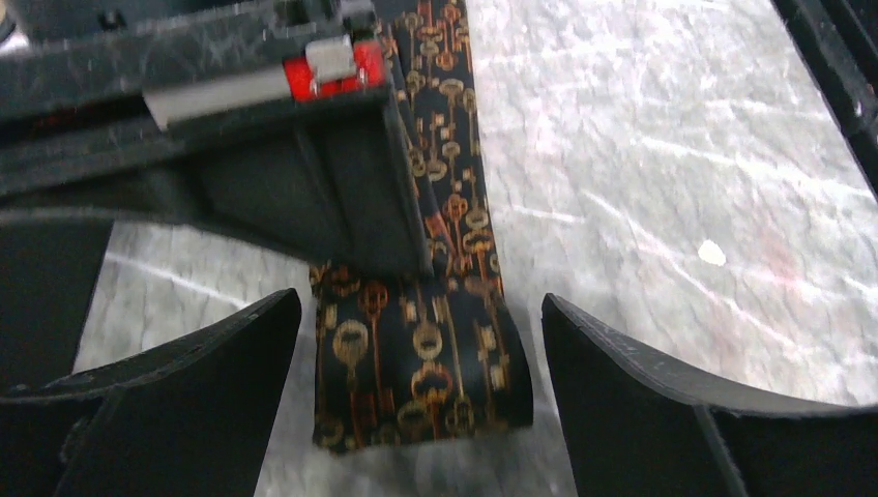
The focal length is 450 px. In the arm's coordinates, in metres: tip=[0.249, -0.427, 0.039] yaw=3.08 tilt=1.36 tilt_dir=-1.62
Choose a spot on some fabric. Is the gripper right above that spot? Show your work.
Fabric: at (425, 375)
Where the gripper would land: (426, 325)
Error right in the image ≈ 0.002 m
Error up in the image ≈ -0.023 m
Image right, in the arm's axes = (cos(yaw), sin(yaw)) = (cos(3.08), sin(3.08)) = (-0.998, 0.062)
Image up, in the arm's axes = (-sin(yaw), cos(yaw)) = (-0.062, -0.998)
Move = error right * image right + error up * image up = 0.002 * (-0.998, 0.062) + (-0.023) * (-0.062, -0.998) = (-0.001, 0.023) m
New position = tip + move = (0.249, -0.427) + (-0.001, 0.023) = (0.248, -0.404) m
Length of the move = sqrt((-0.001)^2 + 0.023^2) = 0.023 m
Lined up (within 0.02 m)? 0.023 >= 0.02, so no
